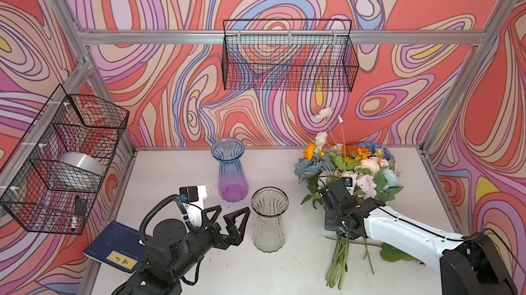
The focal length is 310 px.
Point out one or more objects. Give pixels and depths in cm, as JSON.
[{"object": "white tape roll", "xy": [80, 171], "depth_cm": 71.2}]
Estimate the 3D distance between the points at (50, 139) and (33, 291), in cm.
37.2
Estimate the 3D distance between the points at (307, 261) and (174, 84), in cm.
73.4
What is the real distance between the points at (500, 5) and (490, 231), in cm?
64.9
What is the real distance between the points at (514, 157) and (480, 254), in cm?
49.3
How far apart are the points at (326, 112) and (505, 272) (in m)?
0.681
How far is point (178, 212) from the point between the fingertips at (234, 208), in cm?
15.0
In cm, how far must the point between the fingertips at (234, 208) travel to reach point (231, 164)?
23.6
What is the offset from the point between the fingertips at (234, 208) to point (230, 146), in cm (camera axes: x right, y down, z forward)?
-3.7, -17.1, 25.1
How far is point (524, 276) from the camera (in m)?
0.804
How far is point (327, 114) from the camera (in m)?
1.039
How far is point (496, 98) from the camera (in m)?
0.887
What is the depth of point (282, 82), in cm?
108.5
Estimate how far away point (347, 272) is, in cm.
91.0
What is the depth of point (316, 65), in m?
1.036
